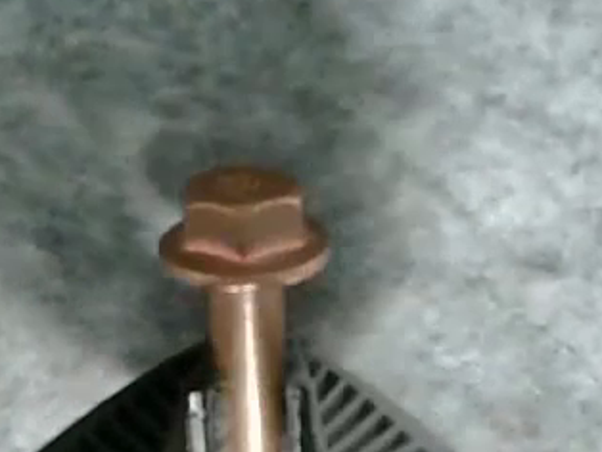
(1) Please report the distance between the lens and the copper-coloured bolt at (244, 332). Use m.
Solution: 0.10 meters.
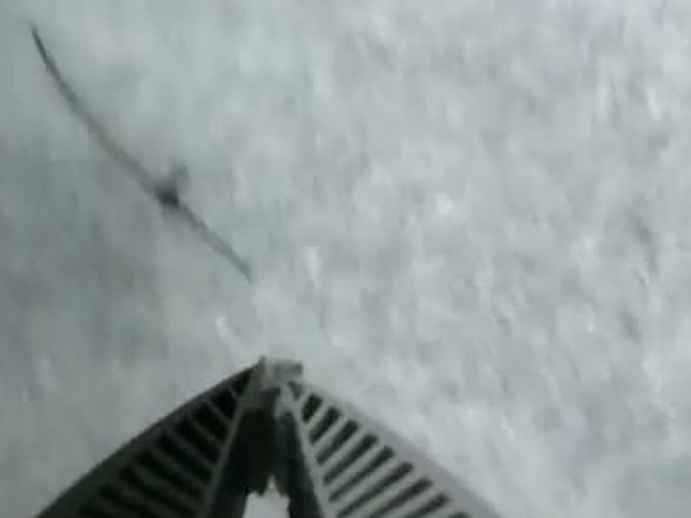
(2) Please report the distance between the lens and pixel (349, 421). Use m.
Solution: 0.11 meters.
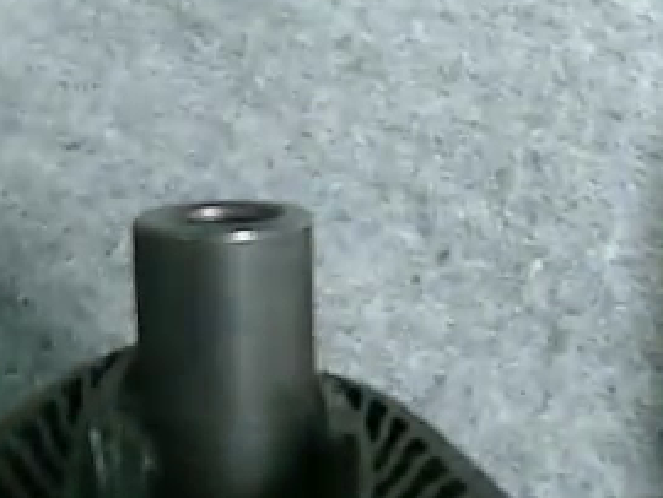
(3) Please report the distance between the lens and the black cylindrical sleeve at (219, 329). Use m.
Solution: 0.11 meters.
